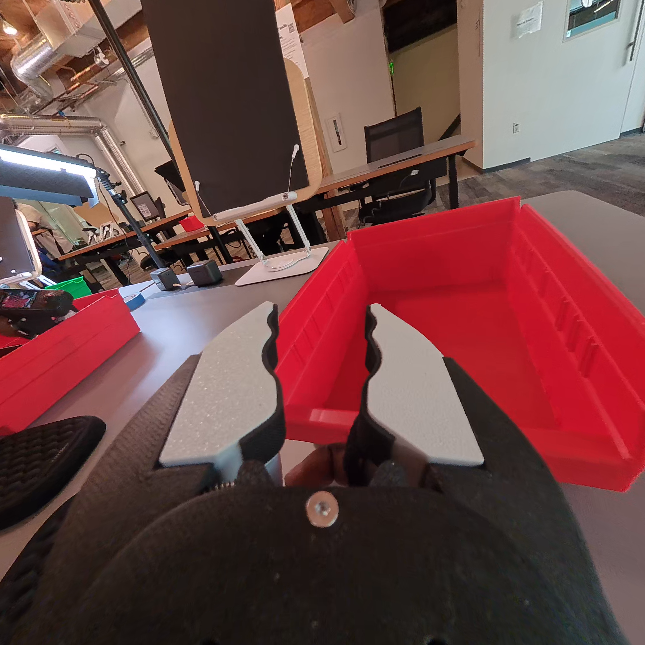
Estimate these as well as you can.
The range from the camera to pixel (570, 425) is 17.6 cm.
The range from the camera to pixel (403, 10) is 473.5 cm.
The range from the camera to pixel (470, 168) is 435.9 cm.
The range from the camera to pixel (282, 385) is 21.9 cm.
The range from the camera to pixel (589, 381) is 15.9 cm.
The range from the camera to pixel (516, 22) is 306.2 cm.
